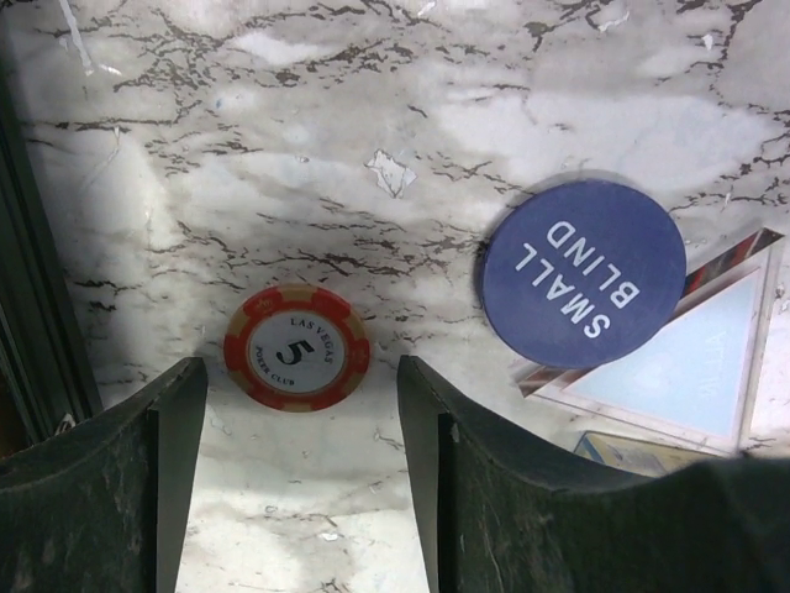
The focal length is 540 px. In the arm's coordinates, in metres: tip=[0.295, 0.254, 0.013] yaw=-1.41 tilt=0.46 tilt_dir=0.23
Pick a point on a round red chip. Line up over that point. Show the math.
Round red chip: pixel (295, 336)
Where the gripper would land: (303, 367)
Gap right in the picture ≈ -0.003 m
Gap up in the picture ≈ 0.010 m
Picture right, in the arm's axes = (cos(yaw), sin(yaw)) = (cos(-1.41), sin(-1.41)) = (0.160, -0.987)
Picture up, in the arm's axes = (-sin(yaw), cos(yaw)) = (0.987, 0.160)
Move = gap right * picture right + gap up * picture up = -0.003 * (0.160, -0.987) + 0.010 * (0.987, 0.160) = (0.009, 0.005) m
New position = tip + move = (0.295, 0.254) + (0.009, 0.005) = (0.304, 0.259) m
Distance to move = sqrt(0.009^2 + 0.005^2) = 0.010 m
Lined up to begin with (within 0.02 m)? 0.010 < 0.02, so yes
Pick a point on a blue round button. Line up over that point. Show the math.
Blue round button: pixel (583, 278)
Where the gripper would land: (303, 367)
Gap right in the picture ≈ 0.069 m
Gap up in the picture ≈ 0.028 m
Picture right, in the arm's axes = (cos(yaw), sin(yaw)) = (cos(-1.41), sin(-1.41)) = (0.160, -0.987)
Picture up, in the arm's axes = (-sin(yaw), cos(yaw)) = (0.987, 0.160)
Move = gap right * picture right + gap up * picture up = 0.069 * (0.160, -0.987) + 0.028 * (0.987, 0.160) = (0.039, -0.064) m
New position = tip + move = (0.295, 0.254) + (0.039, -0.064) = (0.334, 0.190) m
Distance to move = sqrt(0.039^2 + (-0.064)^2) = 0.075 m
Lined up to begin with (within 0.02 m)? 0.075 >= 0.02, so no
